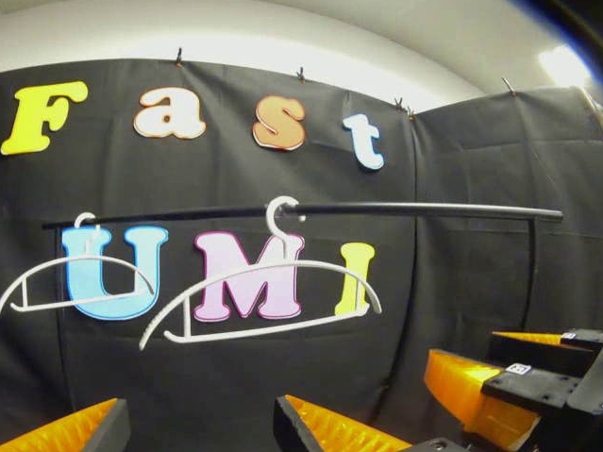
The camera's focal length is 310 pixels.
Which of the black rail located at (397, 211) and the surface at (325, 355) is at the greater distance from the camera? That's the surface at (325, 355).
